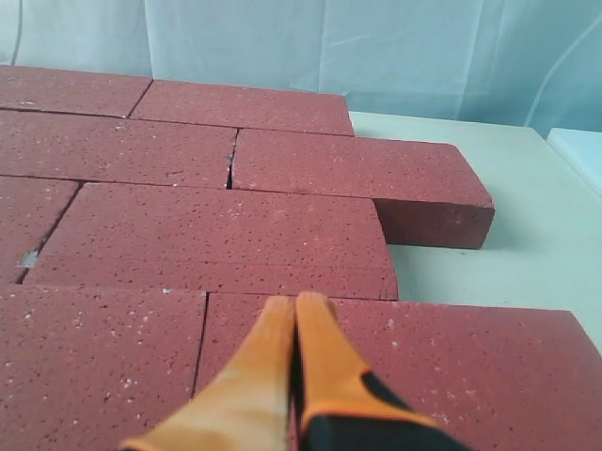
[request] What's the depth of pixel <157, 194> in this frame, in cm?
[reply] 37.5
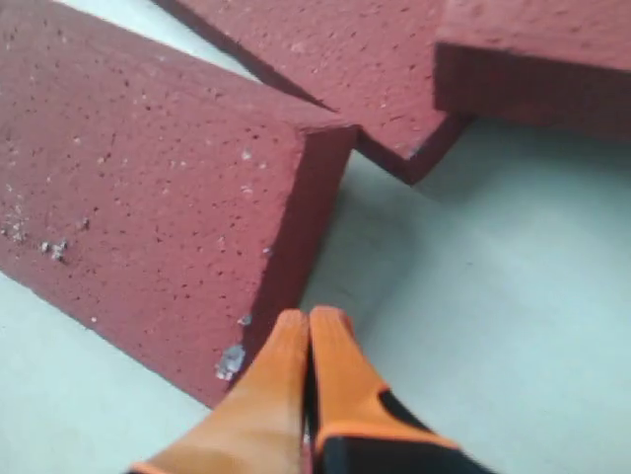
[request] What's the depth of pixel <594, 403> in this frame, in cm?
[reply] 20.4
